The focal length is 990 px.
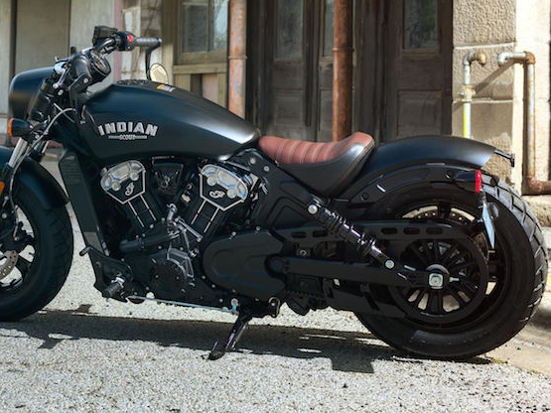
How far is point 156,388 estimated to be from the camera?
3640 mm

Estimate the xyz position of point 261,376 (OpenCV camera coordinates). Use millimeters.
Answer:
(-54, 654, 3834)

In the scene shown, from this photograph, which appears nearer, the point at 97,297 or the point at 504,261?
the point at 504,261

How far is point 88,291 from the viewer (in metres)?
5.64

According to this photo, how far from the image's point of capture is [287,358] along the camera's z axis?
4.12m

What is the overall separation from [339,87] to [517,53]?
7.48 ft

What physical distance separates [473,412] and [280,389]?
0.69 metres

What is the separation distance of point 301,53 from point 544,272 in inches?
269

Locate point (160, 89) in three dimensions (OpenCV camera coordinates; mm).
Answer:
(-502, -509, 4313)

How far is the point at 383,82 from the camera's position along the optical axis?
365 inches

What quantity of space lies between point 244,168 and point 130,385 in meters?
1.05

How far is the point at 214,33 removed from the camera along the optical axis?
1212 centimetres

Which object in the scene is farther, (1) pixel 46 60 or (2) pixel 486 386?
(1) pixel 46 60

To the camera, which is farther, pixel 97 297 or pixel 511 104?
pixel 511 104

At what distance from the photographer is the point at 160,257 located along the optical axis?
419 centimetres

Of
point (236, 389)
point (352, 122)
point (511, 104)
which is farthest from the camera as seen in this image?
point (352, 122)

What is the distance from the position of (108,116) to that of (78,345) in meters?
1.00

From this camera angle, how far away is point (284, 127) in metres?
10.8

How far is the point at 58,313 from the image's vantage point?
4983 millimetres

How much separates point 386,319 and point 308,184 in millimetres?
653

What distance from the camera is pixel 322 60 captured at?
33.5ft

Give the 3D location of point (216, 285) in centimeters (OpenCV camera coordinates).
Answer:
(-25, 33, 422)

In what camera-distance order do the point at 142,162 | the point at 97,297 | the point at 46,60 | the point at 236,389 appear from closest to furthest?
1. the point at 236,389
2. the point at 142,162
3. the point at 97,297
4. the point at 46,60
